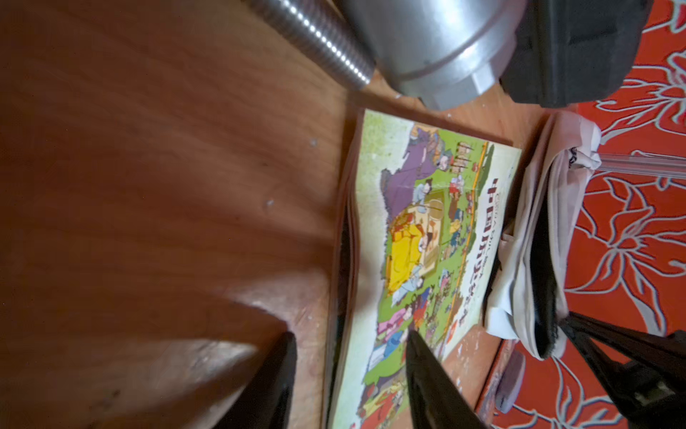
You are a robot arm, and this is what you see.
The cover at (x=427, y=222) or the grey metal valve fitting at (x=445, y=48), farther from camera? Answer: cover
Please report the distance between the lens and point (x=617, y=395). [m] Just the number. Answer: 0.217
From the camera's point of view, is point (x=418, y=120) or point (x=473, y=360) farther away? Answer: point (x=473, y=360)
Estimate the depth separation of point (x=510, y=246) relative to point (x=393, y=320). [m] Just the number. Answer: 0.137
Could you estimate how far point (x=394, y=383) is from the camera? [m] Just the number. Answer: 0.153
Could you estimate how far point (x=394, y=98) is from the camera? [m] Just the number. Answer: 0.106
